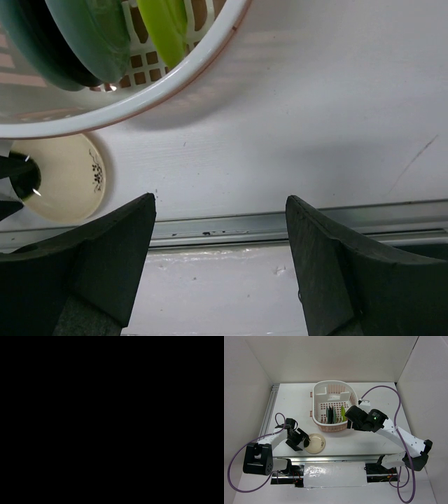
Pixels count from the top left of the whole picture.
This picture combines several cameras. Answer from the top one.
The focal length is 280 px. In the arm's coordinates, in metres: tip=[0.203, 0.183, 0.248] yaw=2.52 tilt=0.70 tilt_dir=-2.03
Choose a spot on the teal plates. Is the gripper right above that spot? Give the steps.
Teal plates: at (91, 35)
Spot straight below the gripper: (249, 148)
Error right in the image ≈ -0.135 m
Error up in the image ≈ 0.116 m
Image right, in the arm's axes = (cos(yaw), sin(yaw)) = (cos(2.52), sin(2.52)) = (-0.813, 0.582)
Image up, in the arm's axes = (-sin(yaw), cos(yaw)) = (-0.582, -0.813)
Move = error right × image right + error up × image up = -0.135 × (-0.813, 0.582) + 0.116 × (-0.582, -0.813) = (0.042, -0.173) m
Target = tip + move = (0.203, 0.183) + (0.042, -0.173) = (0.245, 0.010) m
Length of the move = √(0.042² + (-0.173)²) = 0.178 m
Lined up (within 0.02 m)? 0.178 ≥ 0.02, so no
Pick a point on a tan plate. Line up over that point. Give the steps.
Tan plate: at (63, 178)
Spot straight below the gripper: (249, 148)
Error right in the image ≈ -0.280 m
Error up in the image ≈ -0.049 m
Image right, in the arm's axes = (cos(yaw), sin(yaw)) = (cos(2.52), sin(2.52)) = (-0.813, 0.582)
Image up, in the arm's axes = (-sin(yaw), cos(yaw)) = (-0.582, -0.813)
Move = error right × image right + error up × image up = -0.280 × (-0.813, 0.582) + (-0.049) × (-0.582, -0.813) = (0.256, -0.123) m
Target = tip + move = (0.203, 0.183) + (0.256, -0.123) = (0.459, 0.060) m
Length of the move = √(0.256² + (-0.123)²) = 0.284 m
Already lined up (within 0.02 m)? 0.284 ≥ 0.02, so no
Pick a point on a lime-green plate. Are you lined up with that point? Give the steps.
Lime-green plate: at (164, 28)
Spot straight below the gripper: (249, 148)
Error right in the image ≈ -0.068 m
Error up in the image ≈ 0.121 m
Image right, in the arm's axes = (cos(yaw), sin(yaw)) = (cos(2.52), sin(2.52)) = (-0.813, 0.582)
Image up, in the arm's axes = (-sin(yaw), cos(yaw)) = (-0.582, -0.813)
Move = error right × image right + error up × image up = -0.068 × (-0.813, 0.582) + 0.121 × (-0.582, -0.813) = (-0.015, -0.138) m
Target = tip + move = (0.203, 0.183) + (-0.015, -0.138) = (0.188, 0.045) m
Length of the move = √((-0.015)² + (-0.138)²) = 0.139 m
Lined up (within 0.02 m)? 0.139 ≥ 0.02, so no
